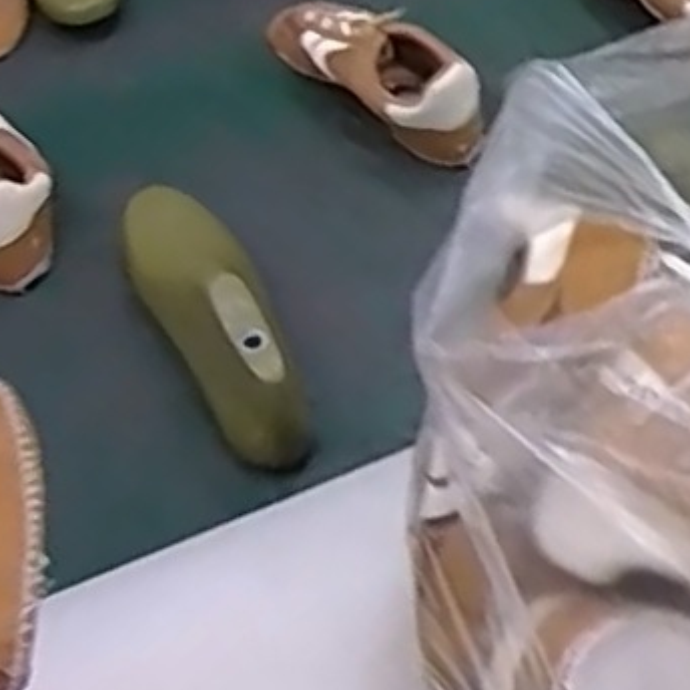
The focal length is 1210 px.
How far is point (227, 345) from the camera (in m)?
0.740
